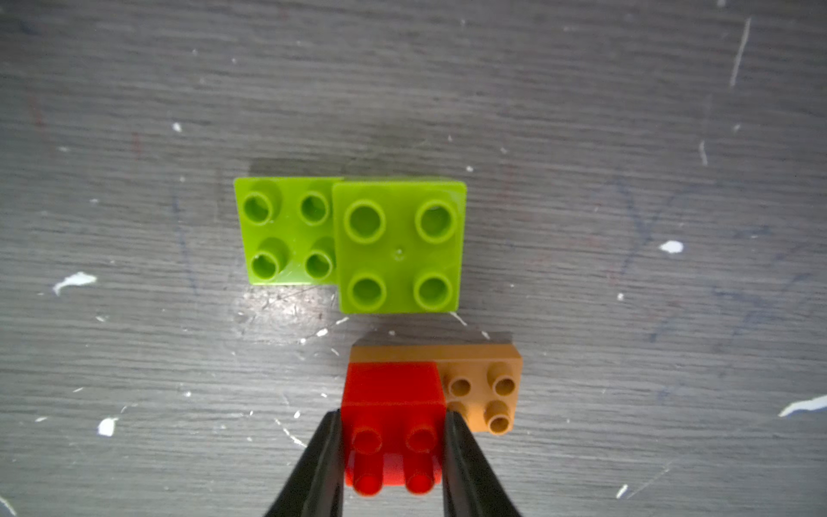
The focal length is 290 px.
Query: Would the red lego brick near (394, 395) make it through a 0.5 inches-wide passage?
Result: no
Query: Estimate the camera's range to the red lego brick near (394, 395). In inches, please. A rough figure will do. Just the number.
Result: 3
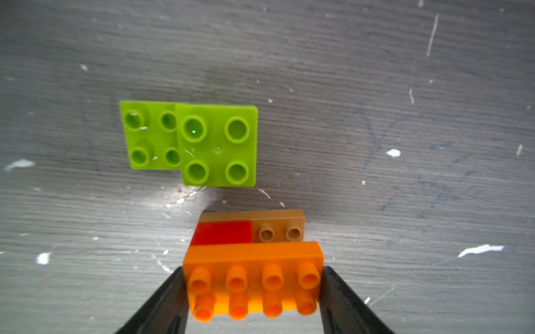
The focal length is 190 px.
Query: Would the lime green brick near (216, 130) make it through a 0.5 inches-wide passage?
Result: no
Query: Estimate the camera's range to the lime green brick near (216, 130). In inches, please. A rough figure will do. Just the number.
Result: 3
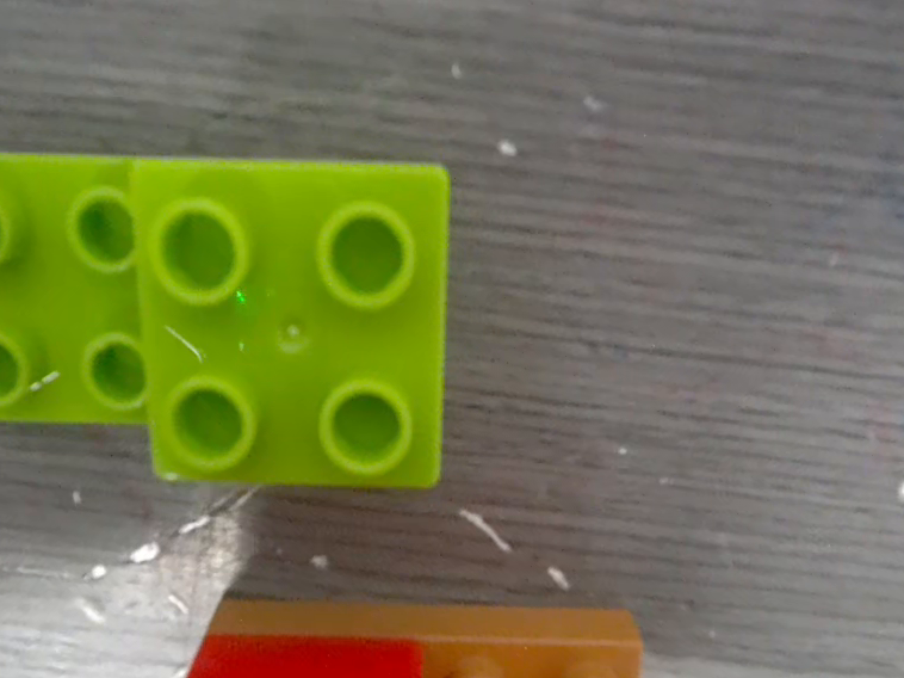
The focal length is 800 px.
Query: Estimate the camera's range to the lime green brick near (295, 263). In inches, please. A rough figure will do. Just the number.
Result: 3
